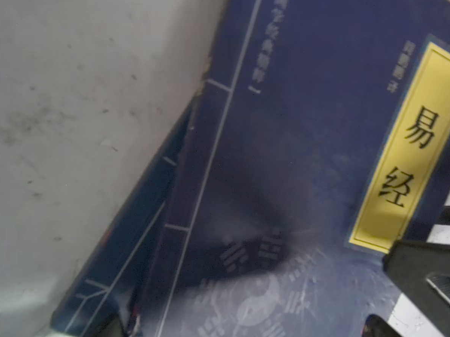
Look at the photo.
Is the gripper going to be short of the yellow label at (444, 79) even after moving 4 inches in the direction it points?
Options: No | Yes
No
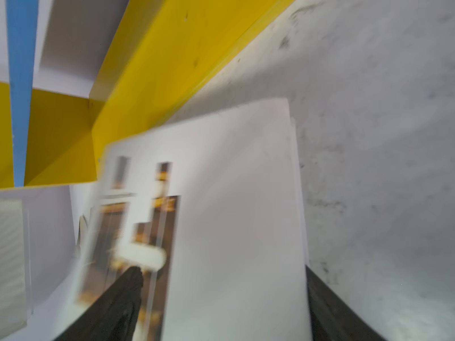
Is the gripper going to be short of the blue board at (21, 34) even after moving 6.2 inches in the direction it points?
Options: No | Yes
No
